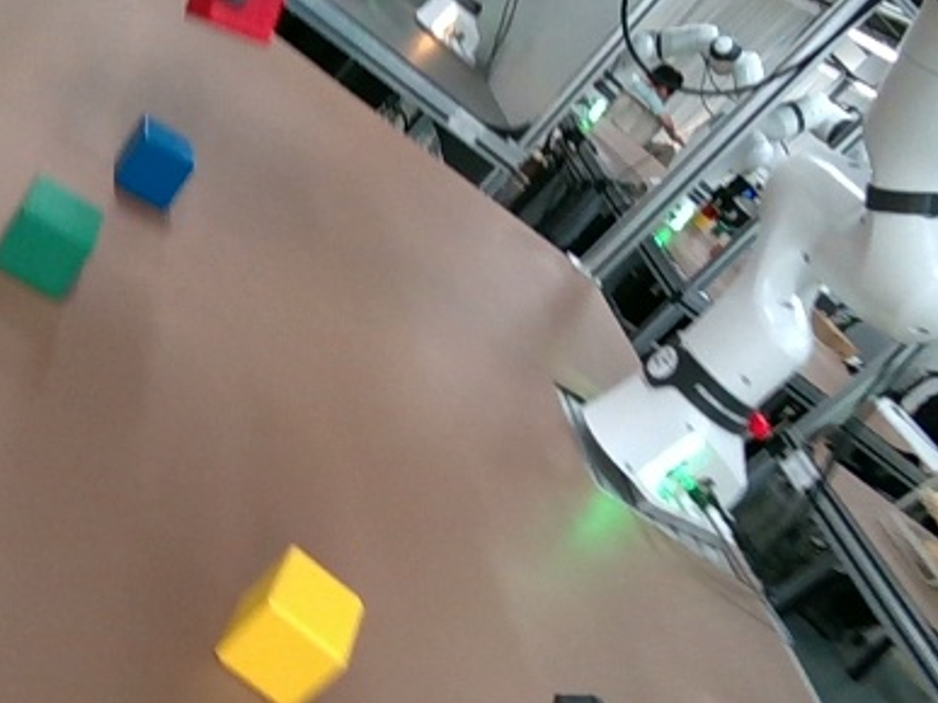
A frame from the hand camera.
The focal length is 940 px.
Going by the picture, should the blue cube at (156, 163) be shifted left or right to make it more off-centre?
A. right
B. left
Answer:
B. left
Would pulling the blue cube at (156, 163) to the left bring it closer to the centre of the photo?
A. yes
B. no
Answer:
B. no
